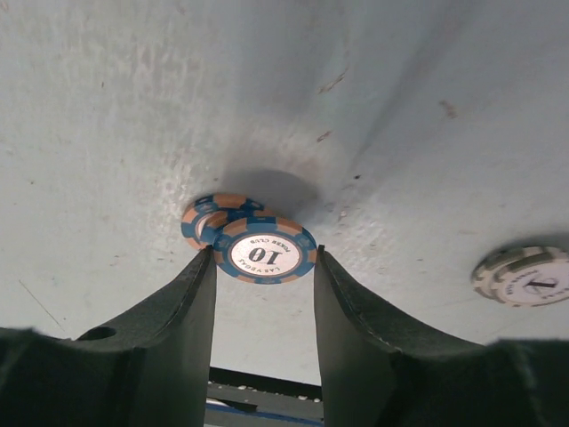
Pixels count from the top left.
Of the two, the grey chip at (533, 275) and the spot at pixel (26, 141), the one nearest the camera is the spot at pixel (26, 141).
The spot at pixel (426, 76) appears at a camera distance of 10.8 cm.
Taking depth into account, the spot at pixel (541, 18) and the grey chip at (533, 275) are 10.8 cm apart.
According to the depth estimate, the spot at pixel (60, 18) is 9.7 cm from the camera.
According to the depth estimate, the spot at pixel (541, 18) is 9.6 cm from the camera.
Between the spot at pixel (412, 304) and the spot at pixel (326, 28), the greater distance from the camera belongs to the spot at pixel (412, 304).
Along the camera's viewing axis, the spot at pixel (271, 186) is 14.2 cm out.
